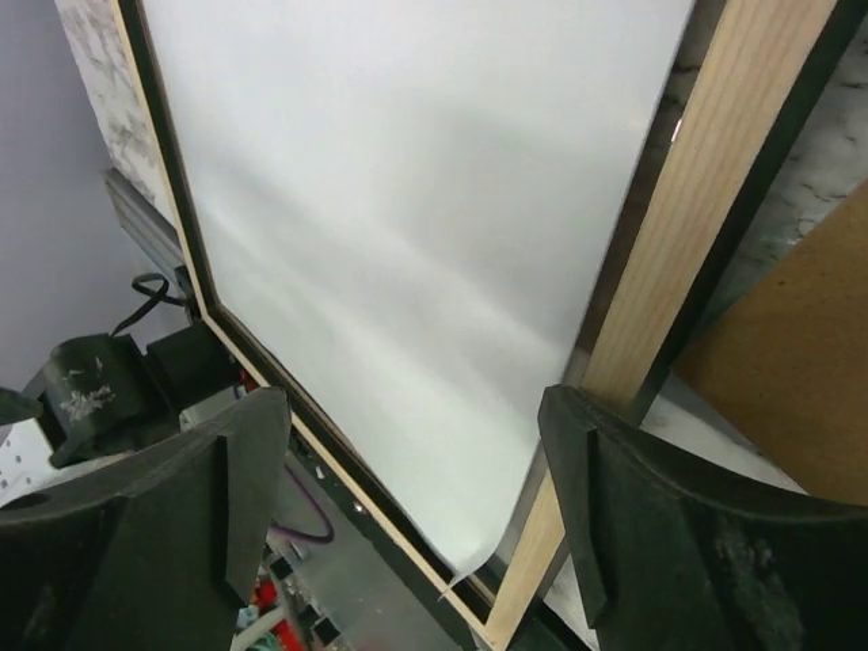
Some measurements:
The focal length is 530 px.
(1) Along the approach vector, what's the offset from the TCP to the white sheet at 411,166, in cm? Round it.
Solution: 8 centimeters.
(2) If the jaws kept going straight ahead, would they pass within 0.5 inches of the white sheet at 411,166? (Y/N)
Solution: N
